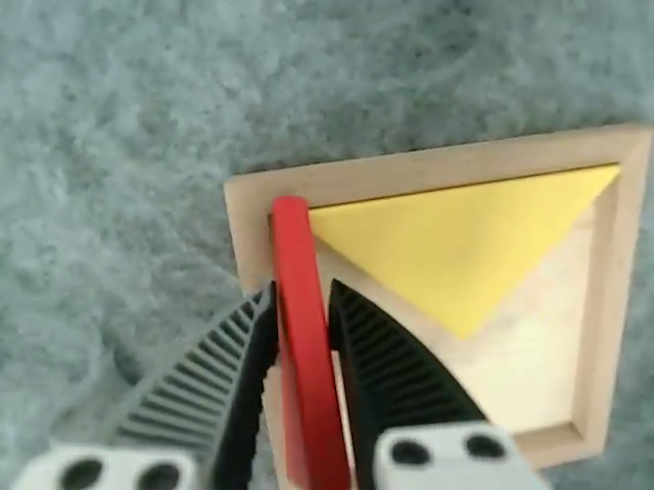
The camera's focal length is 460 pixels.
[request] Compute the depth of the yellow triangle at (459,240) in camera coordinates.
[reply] 0.129 m
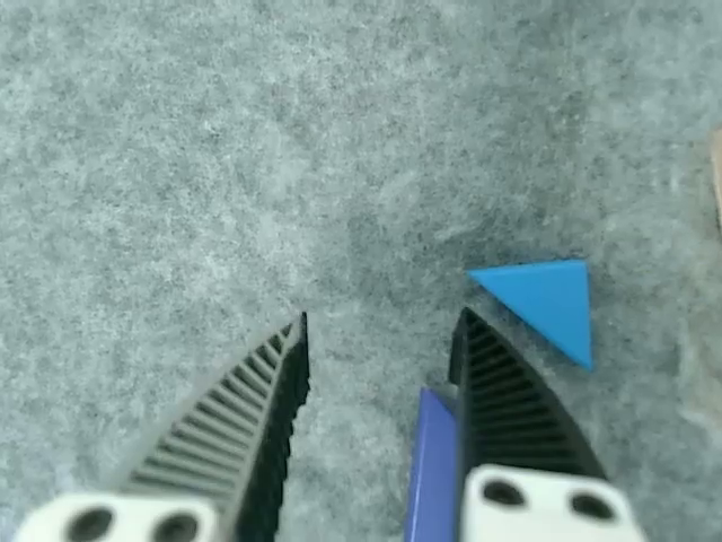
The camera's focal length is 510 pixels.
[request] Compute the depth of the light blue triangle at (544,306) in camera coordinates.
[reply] 0.148 m
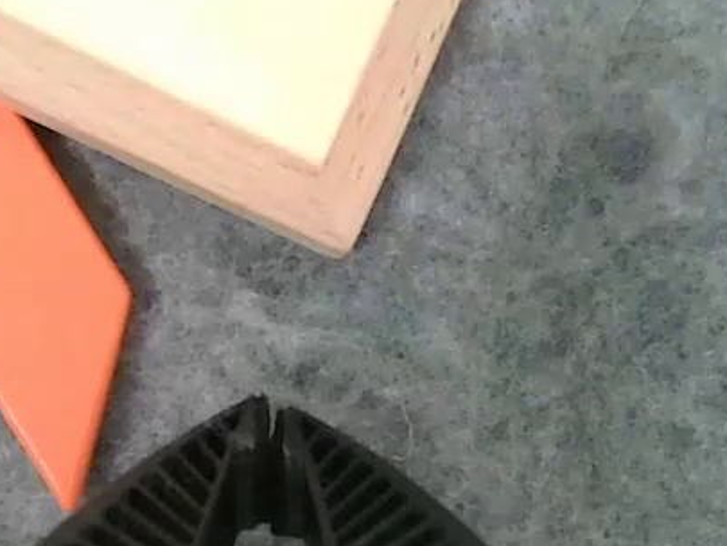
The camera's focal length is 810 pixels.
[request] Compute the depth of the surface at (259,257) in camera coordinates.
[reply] 0.138 m
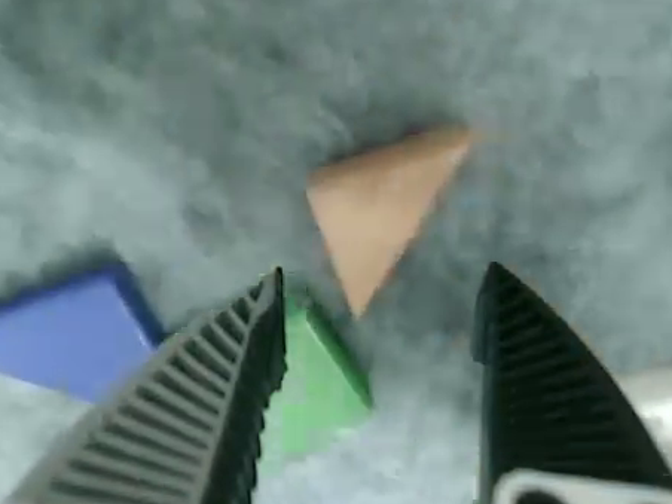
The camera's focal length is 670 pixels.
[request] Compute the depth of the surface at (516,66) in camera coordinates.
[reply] 0.126 m
